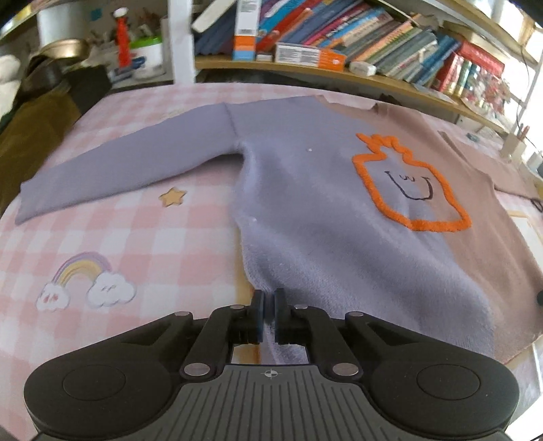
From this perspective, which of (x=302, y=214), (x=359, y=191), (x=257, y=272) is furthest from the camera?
(x=359, y=191)

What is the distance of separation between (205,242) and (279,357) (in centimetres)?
10.7

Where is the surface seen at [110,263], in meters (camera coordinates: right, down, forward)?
(-0.131, 0.023, 0.175)

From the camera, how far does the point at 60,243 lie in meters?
0.179

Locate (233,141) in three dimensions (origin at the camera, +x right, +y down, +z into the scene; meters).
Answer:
(-0.042, -0.102, 0.263)

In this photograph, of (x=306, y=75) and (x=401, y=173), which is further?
(x=306, y=75)

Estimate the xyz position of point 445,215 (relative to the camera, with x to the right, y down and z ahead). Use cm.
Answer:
(19.3, -2.1, 23.5)

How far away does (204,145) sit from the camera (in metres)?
0.261

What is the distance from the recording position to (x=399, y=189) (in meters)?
0.251

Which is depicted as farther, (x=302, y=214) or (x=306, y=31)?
(x=306, y=31)

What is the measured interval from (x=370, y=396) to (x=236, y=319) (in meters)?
0.061

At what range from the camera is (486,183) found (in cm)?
29.8

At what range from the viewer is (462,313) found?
0.488 feet

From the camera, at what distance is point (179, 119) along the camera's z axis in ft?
0.979

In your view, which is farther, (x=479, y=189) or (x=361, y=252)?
(x=479, y=189)

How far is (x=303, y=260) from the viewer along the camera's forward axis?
17.1 centimetres

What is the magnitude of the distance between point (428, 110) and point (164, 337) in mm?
887

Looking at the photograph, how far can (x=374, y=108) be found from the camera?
0.395 m

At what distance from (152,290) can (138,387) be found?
0.427 feet

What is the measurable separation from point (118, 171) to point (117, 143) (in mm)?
70

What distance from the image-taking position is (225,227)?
0.207 meters

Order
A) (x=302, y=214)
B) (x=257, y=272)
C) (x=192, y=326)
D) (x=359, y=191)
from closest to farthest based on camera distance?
(x=192, y=326), (x=257, y=272), (x=302, y=214), (x=359, y=191)

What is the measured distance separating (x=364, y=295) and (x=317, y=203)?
0.279ft
